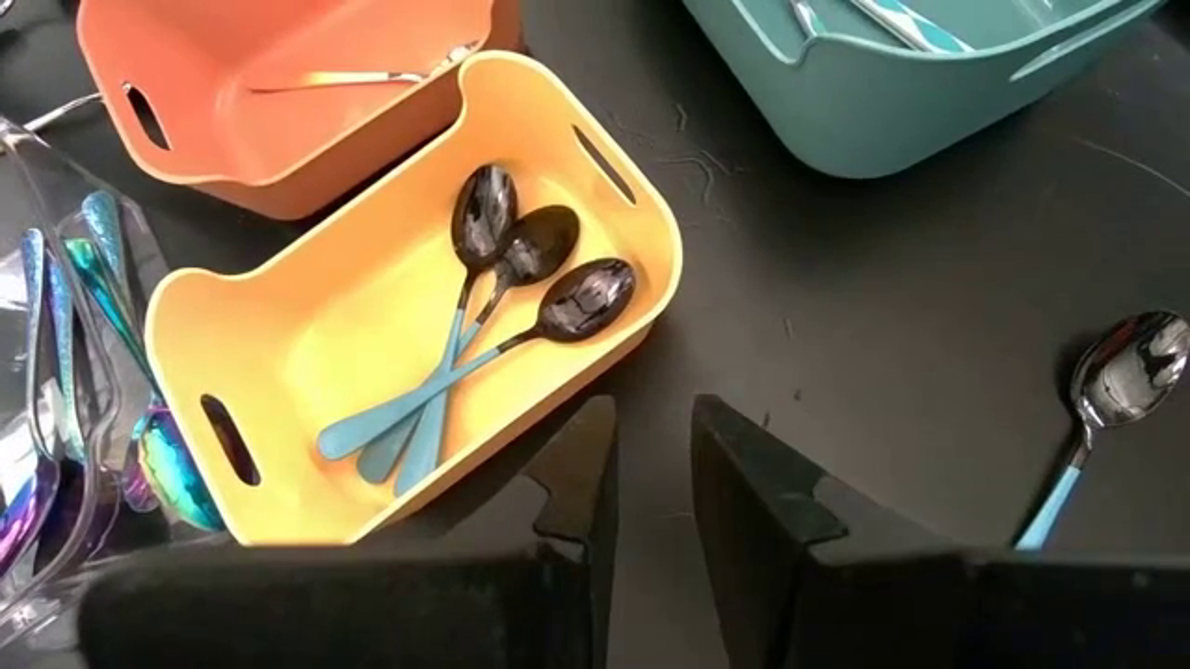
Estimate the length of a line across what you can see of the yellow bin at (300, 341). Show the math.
True span ~ 20.8 cm
Edge pixels: (197, 462), (623, 154)
Apparent span = sqrt((623 - 197)**2 + (462 - 154)**2) = 526 px
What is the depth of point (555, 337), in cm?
29.7
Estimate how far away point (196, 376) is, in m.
0.257
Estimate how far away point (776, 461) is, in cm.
7.8
